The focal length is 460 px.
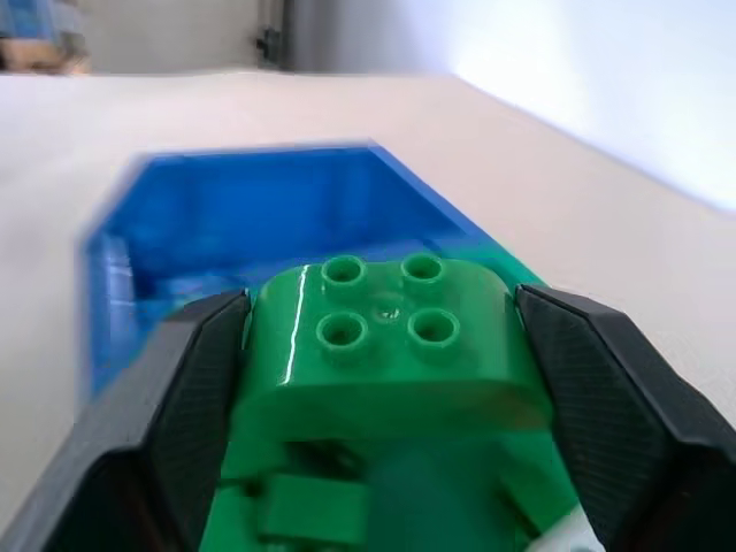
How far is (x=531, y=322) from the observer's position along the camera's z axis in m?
0.091

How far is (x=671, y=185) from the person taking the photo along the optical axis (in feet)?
1.646

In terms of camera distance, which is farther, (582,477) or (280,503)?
(280,503)

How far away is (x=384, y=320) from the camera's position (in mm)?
87

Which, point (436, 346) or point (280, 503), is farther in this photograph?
point (280, 503)

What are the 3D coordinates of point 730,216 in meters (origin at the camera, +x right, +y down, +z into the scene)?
(0.367, -0.056, 0.447)

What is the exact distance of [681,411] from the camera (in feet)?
0.190

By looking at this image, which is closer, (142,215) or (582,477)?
(582,477)

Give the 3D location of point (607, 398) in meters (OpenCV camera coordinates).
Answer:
(0.036, 0.018, 0.065)

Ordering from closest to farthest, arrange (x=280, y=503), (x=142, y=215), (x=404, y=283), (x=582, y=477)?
(x=582, y=477) → (x=404, y=283) → (x=280, y=503) → (x=142, y=215)

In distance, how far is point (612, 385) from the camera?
6.4 cm

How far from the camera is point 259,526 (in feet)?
0.463

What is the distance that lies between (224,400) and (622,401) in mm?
63

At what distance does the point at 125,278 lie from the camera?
204 millimetres

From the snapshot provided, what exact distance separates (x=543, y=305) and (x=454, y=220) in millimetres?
149

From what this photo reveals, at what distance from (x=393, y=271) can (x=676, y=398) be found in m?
0.054

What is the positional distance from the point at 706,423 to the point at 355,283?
5.8cm

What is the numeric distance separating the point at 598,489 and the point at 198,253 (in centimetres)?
23.7

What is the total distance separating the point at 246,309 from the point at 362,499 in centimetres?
9.0

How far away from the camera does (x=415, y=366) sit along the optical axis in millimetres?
79

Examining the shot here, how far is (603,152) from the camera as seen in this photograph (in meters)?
0.575

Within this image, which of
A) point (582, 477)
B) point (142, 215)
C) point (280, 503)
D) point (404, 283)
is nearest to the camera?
point (582, 477)

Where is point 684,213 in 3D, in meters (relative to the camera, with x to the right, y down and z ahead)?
(0.317, -0.059, 0.441)
